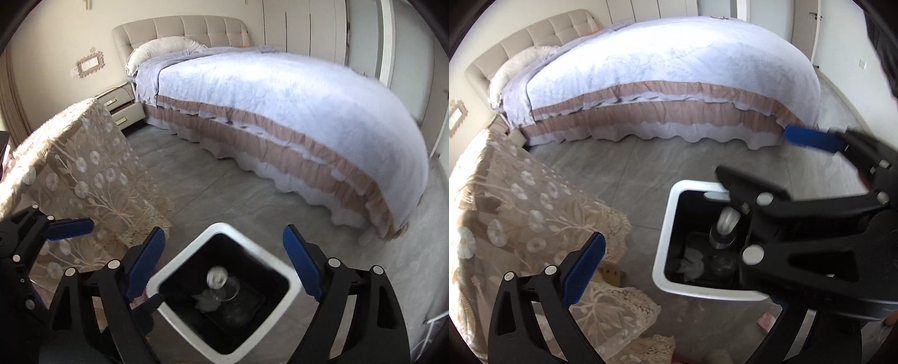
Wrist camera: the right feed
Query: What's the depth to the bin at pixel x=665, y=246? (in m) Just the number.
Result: 0.274
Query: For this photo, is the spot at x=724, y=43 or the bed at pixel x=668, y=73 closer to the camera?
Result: spot at x=724, y=43
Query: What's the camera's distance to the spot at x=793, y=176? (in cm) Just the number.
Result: 61.5
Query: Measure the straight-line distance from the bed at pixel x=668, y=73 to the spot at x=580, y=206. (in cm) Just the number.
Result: 48.5
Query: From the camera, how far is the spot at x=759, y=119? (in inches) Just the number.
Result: 21.4
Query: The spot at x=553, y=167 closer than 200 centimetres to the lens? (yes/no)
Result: Yes
